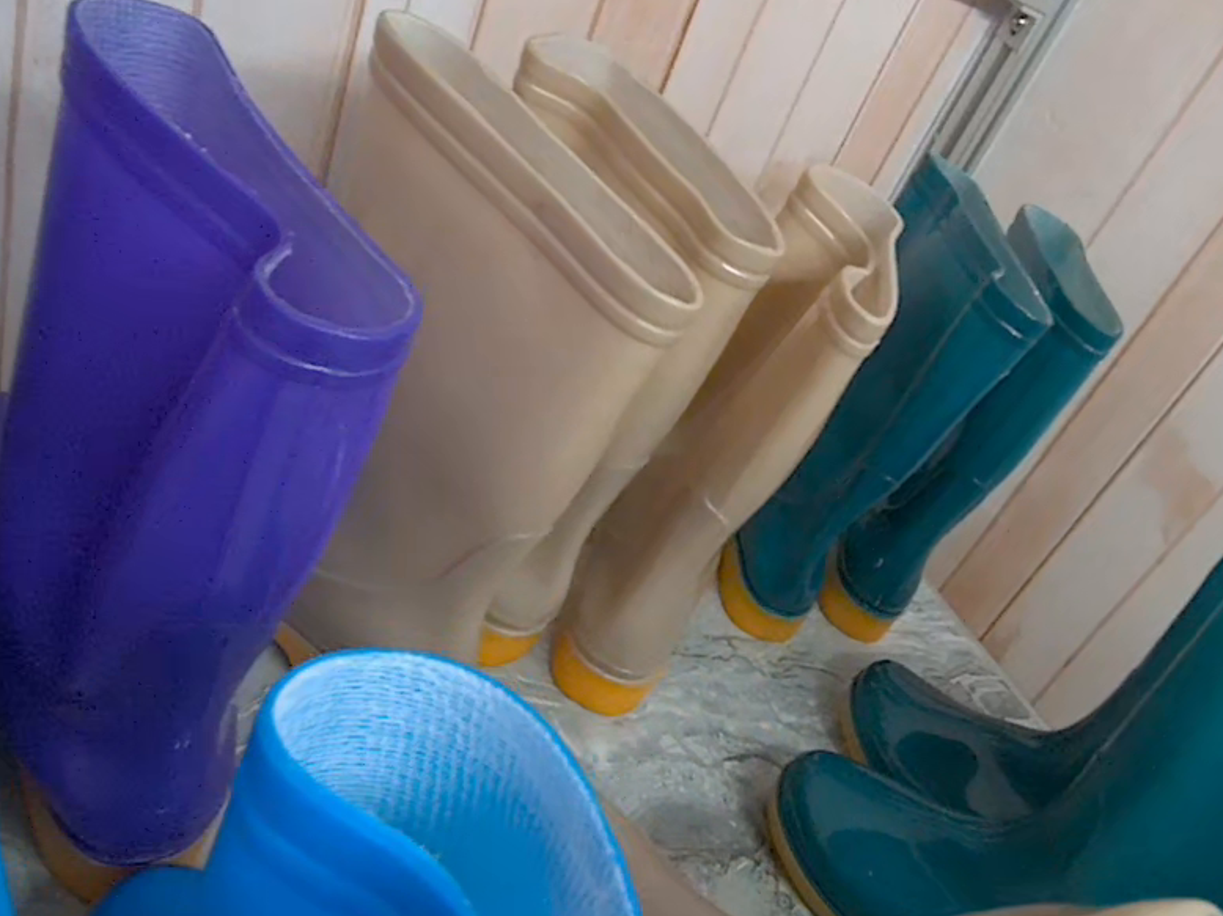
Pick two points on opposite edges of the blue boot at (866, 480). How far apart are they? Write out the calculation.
Real span ~ 27.0 cm
Edge pixels: (791, 635), (994, 219)
Span in the image = sqrt((994 - 791)**2 + (635 - 219)**2) = 463 px
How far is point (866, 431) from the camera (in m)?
0.597
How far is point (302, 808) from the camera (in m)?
0.166
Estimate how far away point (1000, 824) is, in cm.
55.7
